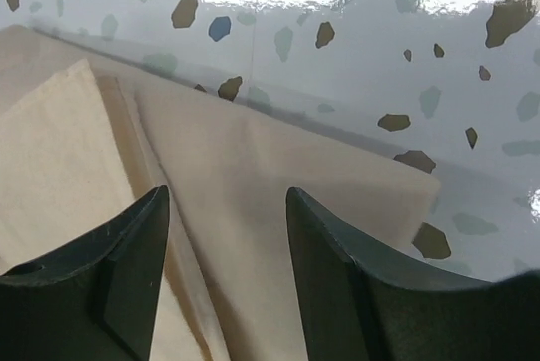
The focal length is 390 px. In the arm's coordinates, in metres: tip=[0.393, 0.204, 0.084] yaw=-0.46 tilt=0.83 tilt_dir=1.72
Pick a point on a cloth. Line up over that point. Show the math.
Cloth: at (235, 307)
Spot straight below the gripper: (273, 172)
Offset right in the picture ~ -0.019 m
Offset up in the picture ~ -0.076 m
Picture right, in the arm's axes = (cos(yaw), sin(yaw)) = (cos(-0.46), sin(-0.46)) = (0.896, -0.444)
Picture up, in the arm's axes = (-sin(yaw), cos(yaw)) = (0.444, 0.896)
Move = offset right * picture right + offset up * picture up = -0.019 * (0.896, -0.444) + (-0.076) * (0.444, 0.896) = (-0.051, -0.060) m
Goal = tip + move = (0.393, 0.204) + (-0.051, -0.060) = (0.342, 0.144) m
Distance to move = sqrt((-0.051)**2 + (-0.060)**2) = 0.079 m
Lined up to begin with (within 0.02 m)? 0.079 >= 0.02, so no
